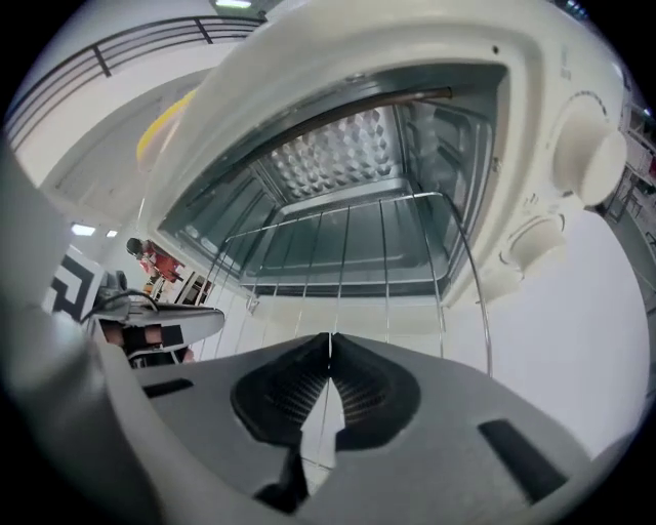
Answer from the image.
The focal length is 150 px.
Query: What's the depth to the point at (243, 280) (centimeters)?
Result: 24.8 centimetres
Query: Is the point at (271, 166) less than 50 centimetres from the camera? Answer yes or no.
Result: Yes
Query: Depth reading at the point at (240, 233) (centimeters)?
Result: 26.6 centimetres
